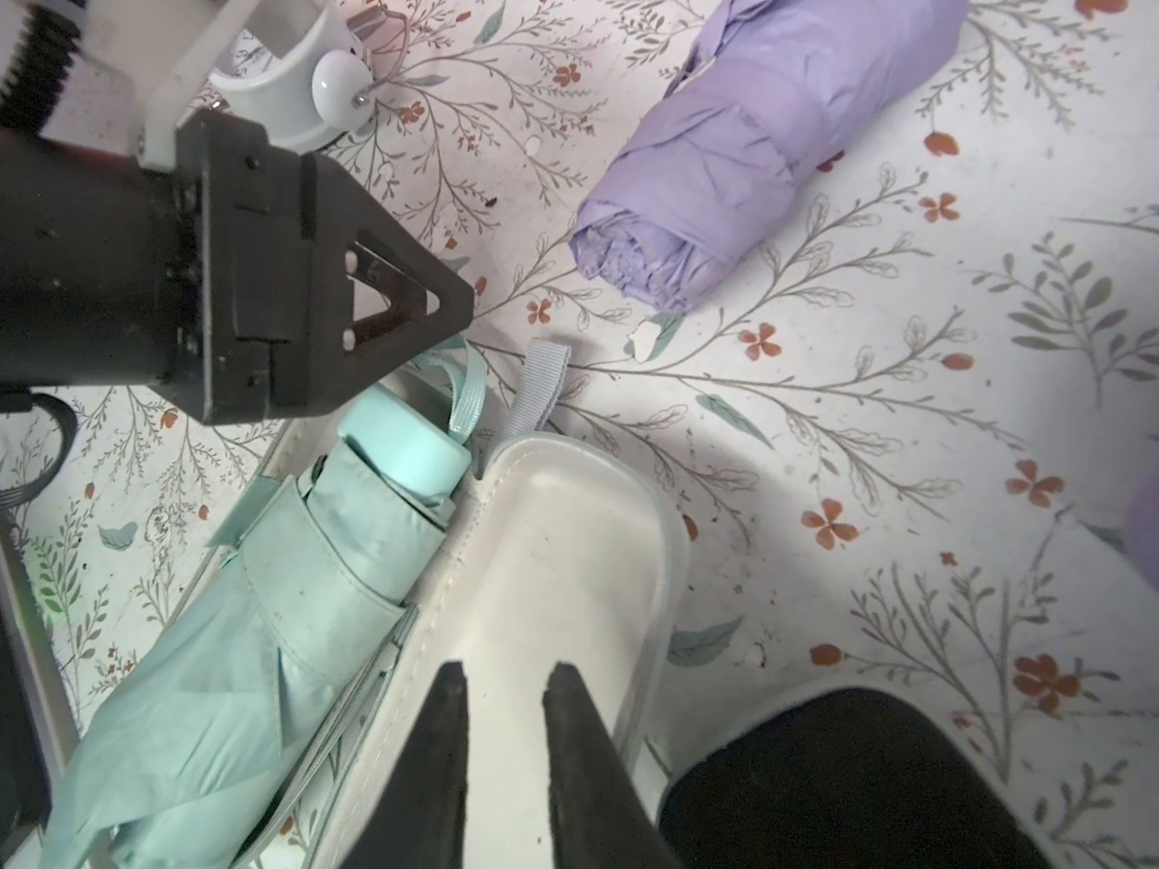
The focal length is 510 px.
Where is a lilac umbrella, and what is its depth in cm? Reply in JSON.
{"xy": [822, 40], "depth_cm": 16.7}
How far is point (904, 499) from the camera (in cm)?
15.7
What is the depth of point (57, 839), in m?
0.150
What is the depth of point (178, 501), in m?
0.253
